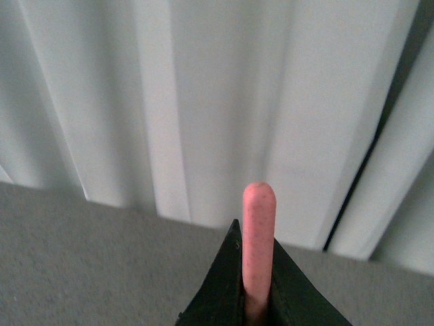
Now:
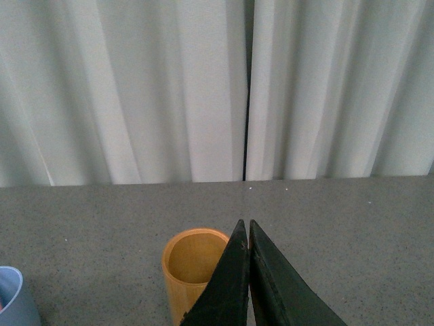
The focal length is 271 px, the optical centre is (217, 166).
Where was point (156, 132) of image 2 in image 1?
[221, 167]
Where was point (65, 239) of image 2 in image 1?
[80, 302]
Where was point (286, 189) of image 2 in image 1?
[396, 284]
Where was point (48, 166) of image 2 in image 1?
[83, 179]
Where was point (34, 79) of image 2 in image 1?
[71, 77]
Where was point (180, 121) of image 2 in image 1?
[257, 156]
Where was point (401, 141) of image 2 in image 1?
out of view
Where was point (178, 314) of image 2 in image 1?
out of view
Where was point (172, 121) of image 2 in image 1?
[246, 155]
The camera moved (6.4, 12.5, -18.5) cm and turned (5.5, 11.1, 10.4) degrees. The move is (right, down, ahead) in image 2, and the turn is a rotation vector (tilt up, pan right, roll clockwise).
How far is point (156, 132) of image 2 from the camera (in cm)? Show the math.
Match in image 1: (221, 167)
Lens distortion: small
Without the rotation = (221, 167) rotated by (-5.5, -11.1, -10.4) degrees = (171, 197)
Disparity in y = 197 - 132 = 65 px
Pixels from centre = 197 - 166 = 31 px
Depth = (focal length * move down - pixels from centre * move ahead) / disparity = (271 * 12.5 - 31 * (-18.5)) / 65 = (3387.5 - (-573.5)) / 65 = 3961 / 65 = 60.9 cm
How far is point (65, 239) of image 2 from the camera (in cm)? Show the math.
Match in image 1: (80, 302)
Lens distortion: small
Without the rotation = (80, 302) rotated by (-5.5, -11.1, -10.4) degrees = (31, 389)
Disparity in y = 389 - 239 = 150 px
Pixels from centre = 389 - 166 = 223 px
Depth = (focal length * move down - pixels from centre * move ahead) / disparity = (271 * 12.5 - 223 * (-18.5)) / 150 = (3387.5 - (-4125.5)) / 150 = 7513 / 150 = 50.1 cm
